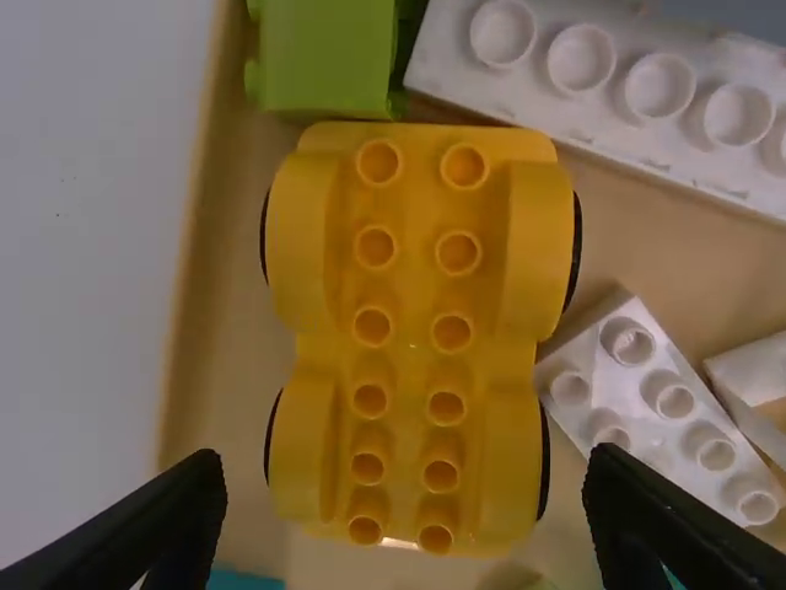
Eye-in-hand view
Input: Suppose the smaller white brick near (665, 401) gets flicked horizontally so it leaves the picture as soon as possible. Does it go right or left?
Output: right
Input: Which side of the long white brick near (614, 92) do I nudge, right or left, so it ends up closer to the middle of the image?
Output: right
